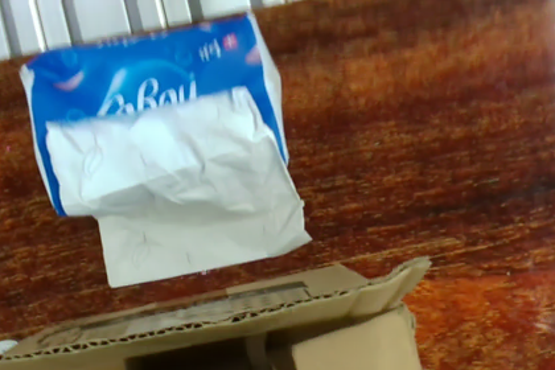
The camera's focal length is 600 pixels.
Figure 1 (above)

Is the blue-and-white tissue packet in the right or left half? left
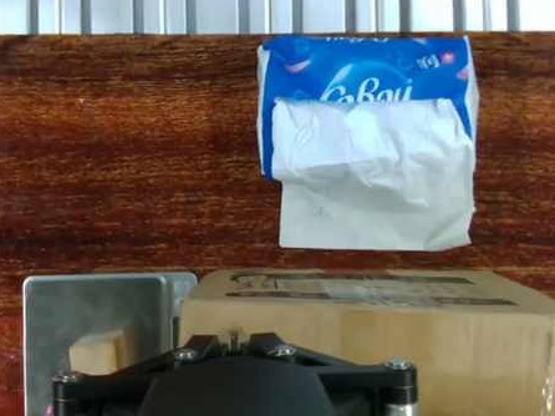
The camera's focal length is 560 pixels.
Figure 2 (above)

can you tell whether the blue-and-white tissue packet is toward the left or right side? right
